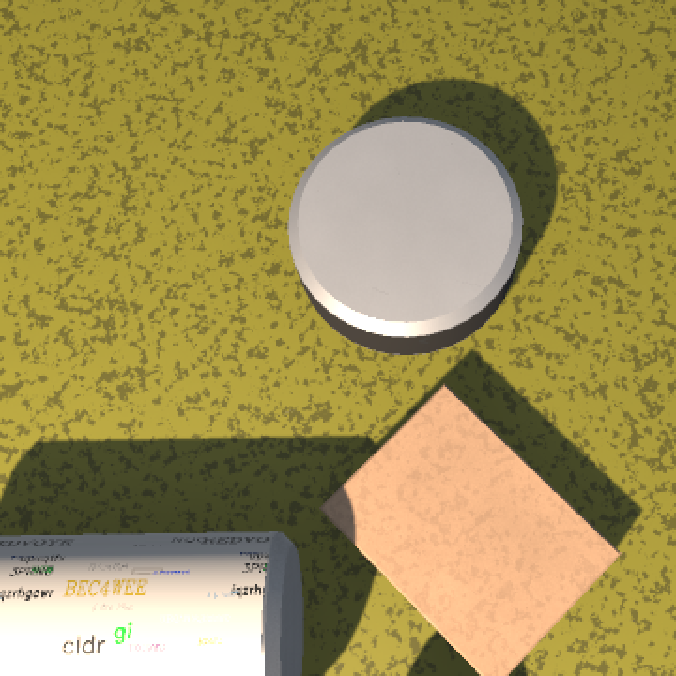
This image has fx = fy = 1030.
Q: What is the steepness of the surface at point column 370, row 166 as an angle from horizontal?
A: about 0 degrees
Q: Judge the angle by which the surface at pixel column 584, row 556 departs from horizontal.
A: about 0 degrees
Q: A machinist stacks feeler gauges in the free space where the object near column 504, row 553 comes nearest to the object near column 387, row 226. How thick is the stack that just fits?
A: about 16 millimetres
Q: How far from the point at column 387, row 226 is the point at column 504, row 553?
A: about 121 millimetres
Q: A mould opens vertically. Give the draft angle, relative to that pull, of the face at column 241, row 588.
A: about 64 degrees
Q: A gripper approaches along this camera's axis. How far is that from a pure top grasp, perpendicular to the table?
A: about 16 degrees
